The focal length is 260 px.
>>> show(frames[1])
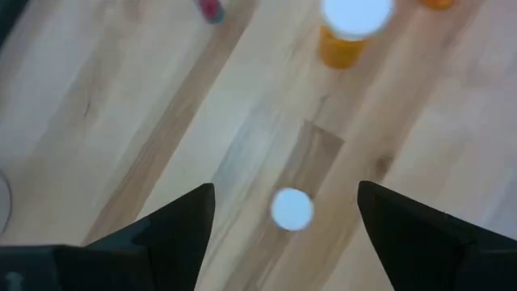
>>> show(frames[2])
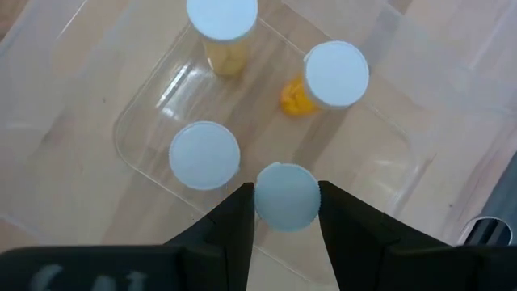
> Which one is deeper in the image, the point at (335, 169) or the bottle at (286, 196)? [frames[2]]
The point at (335, 169)
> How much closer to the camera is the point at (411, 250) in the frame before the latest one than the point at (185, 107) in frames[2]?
88 millimetres
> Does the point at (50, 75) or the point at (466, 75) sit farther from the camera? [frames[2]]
The point at (466, 75)
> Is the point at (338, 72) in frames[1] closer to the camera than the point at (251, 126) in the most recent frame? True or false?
False
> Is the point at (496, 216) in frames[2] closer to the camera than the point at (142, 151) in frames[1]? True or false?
True
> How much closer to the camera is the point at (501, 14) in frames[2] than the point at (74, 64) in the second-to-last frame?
86 millimetres
